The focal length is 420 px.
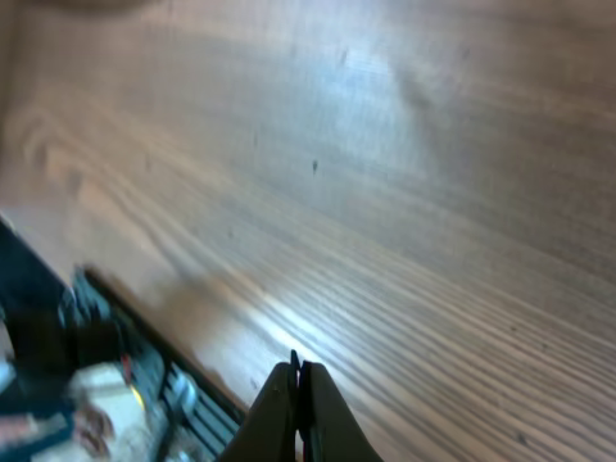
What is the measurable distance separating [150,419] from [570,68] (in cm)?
51.4

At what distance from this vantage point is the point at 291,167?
39.0 cm

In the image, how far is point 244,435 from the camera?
6.2 centimetres

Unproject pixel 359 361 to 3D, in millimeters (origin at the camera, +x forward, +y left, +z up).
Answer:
(351, -44, -110)

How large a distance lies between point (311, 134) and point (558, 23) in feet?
0.65

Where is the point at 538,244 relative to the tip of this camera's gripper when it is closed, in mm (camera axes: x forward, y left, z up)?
(179, -153, 26)

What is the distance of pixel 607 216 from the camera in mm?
253

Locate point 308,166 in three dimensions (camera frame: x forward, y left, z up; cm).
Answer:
(37.8, 0.0, 5.9)

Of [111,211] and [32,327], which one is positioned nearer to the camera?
[32,327]

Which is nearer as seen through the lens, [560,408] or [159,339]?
[560,408]

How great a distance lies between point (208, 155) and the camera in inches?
17.96

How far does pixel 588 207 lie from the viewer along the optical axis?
0.847ft

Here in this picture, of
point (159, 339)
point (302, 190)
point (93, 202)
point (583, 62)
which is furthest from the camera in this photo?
point (93, 202)

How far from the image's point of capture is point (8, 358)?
38.2cm

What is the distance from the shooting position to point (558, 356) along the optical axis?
0.27 m

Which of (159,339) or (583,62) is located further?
(159,339)

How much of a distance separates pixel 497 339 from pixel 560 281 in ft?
0.19

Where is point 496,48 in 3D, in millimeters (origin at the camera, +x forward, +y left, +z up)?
(287, -130, 126)

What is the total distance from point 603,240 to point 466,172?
94 millimetres

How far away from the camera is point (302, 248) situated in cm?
38.4

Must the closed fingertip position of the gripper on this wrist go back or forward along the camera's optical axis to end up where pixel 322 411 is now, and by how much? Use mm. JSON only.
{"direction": "back", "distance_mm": 26}

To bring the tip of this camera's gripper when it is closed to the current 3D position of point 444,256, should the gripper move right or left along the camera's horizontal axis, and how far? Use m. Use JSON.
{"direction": "right", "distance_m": 0.103}

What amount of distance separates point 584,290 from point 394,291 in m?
0.13

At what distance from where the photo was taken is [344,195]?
1.172 ft

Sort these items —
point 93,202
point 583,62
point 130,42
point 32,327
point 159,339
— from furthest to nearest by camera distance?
point 93,202, point 130,42, point 159,339, point 32,327, point 583,62

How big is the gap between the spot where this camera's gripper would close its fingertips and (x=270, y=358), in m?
0.33

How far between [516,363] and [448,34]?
9.41 inches
